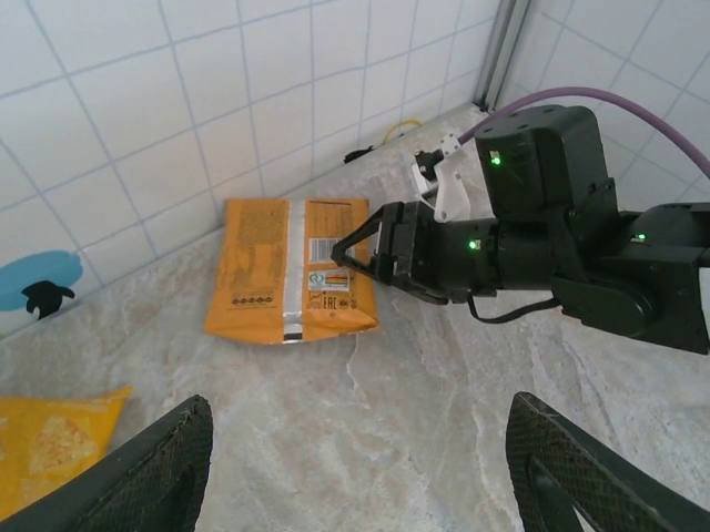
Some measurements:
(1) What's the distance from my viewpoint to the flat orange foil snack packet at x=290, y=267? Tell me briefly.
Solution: 16 inches or so.
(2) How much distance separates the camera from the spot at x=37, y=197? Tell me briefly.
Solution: Somewhere near 14 inches.
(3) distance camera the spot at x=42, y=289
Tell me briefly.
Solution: Roughly 16 inches from the viewpoint.
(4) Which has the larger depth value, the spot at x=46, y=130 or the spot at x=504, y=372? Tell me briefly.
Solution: Farther: the spot at x=504, y=372
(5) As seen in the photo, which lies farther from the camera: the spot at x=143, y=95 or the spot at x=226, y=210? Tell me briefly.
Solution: The spot at x=226, y=210, by depth.
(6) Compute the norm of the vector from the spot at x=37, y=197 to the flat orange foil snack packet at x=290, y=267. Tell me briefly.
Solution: I'd say 9 inches.
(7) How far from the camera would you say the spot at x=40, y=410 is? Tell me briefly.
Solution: I'd say 13 inches.
